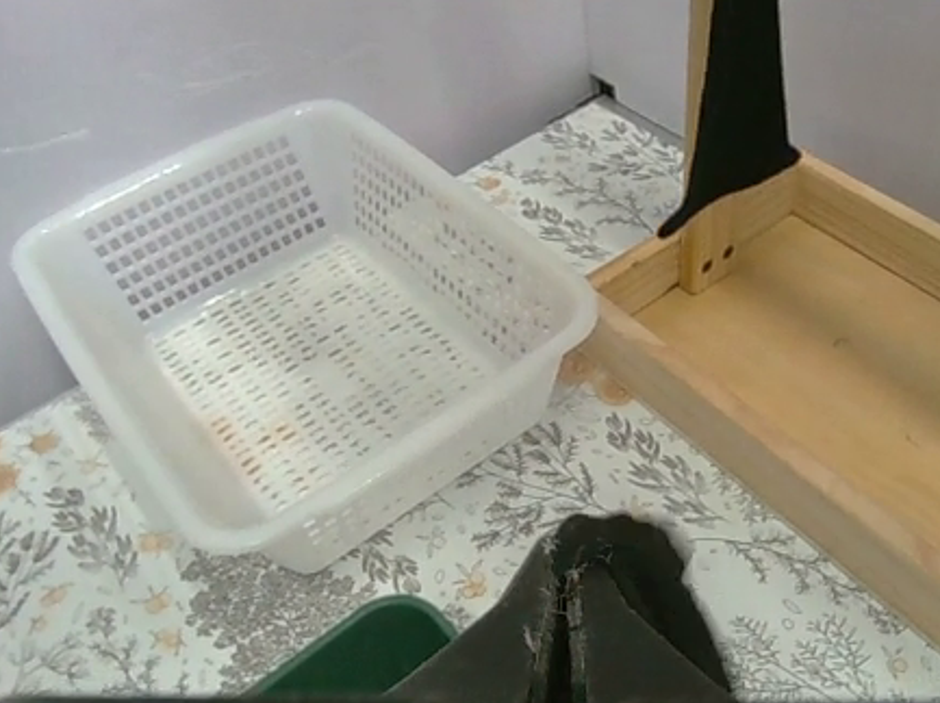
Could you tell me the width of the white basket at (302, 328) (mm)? 266 millimetres
